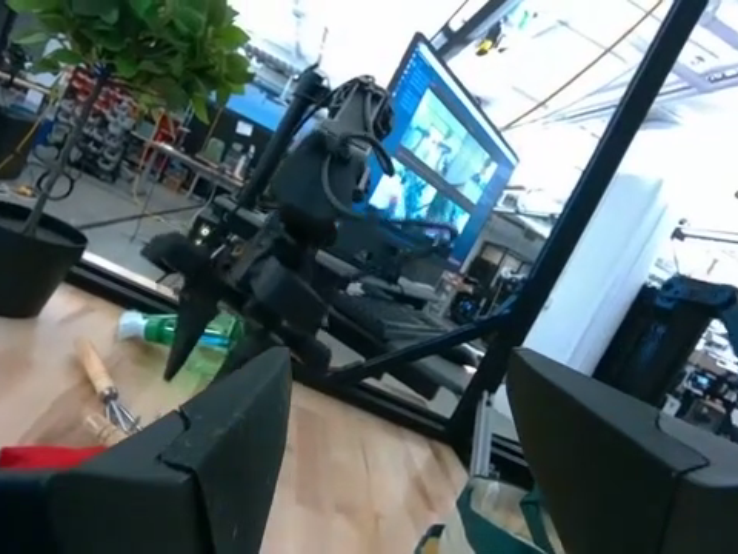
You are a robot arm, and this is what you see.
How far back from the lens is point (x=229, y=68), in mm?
504 mm.
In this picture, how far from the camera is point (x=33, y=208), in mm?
526 mm.
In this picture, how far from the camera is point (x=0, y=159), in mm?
3243 mm.
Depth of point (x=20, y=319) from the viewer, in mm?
499 mm.
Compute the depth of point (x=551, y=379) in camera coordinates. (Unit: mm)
89 mm.
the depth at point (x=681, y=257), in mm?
4072 mm.
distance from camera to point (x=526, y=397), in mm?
97 mm.
